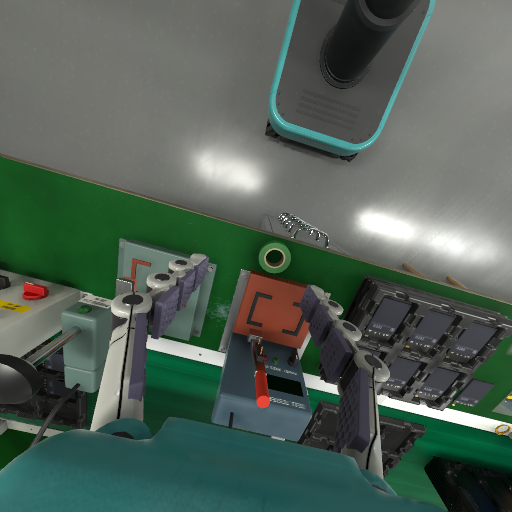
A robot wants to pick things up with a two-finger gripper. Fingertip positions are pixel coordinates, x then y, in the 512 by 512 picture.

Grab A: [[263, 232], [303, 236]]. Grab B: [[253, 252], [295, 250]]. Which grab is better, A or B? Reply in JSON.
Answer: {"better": "B", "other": "misses"}

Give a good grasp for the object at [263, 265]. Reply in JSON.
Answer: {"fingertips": [[254, 259], [294, 251]]}

